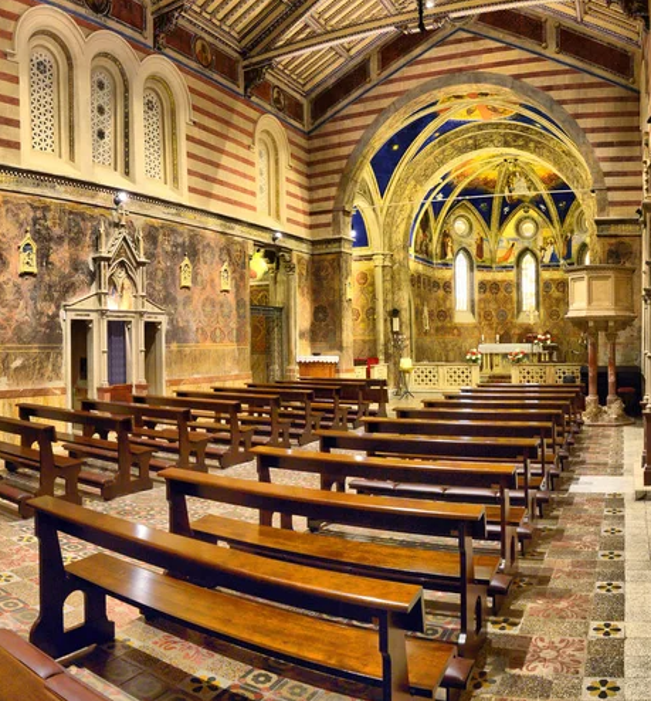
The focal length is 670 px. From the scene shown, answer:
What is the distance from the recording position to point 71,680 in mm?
2375

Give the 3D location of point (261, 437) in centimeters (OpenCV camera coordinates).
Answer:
(-105, 144, 1099)

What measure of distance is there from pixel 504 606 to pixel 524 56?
16.7m

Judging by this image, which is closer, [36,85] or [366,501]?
[366,501]

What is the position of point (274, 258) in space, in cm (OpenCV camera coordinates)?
(-144, -259, 1889)

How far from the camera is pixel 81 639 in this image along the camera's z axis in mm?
3814

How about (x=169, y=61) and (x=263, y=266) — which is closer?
(x=169, y=61)

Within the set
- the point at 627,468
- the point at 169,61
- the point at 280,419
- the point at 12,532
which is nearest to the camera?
the point at 12,532

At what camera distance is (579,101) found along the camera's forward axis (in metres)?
16.9

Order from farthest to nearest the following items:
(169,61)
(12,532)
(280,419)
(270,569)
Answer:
1. (169,61)
2. (280,419)
3. (12,532)
4. (270,569)

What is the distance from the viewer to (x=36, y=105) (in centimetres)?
1167

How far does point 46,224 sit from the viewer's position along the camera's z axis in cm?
1134

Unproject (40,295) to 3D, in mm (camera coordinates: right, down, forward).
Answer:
(-4719, -904, 11182)

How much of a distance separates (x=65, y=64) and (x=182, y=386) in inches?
256

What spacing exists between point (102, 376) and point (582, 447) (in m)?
8.38

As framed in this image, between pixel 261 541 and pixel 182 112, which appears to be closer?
pixel 261 541

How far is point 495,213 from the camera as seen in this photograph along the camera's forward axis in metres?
31.2

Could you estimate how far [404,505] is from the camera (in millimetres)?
3751

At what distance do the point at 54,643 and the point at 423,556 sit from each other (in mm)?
2104

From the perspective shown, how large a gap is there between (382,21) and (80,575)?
14.8 metres

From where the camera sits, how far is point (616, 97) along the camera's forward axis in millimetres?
16486

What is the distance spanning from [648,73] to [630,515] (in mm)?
9110

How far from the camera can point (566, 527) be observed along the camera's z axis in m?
6.09
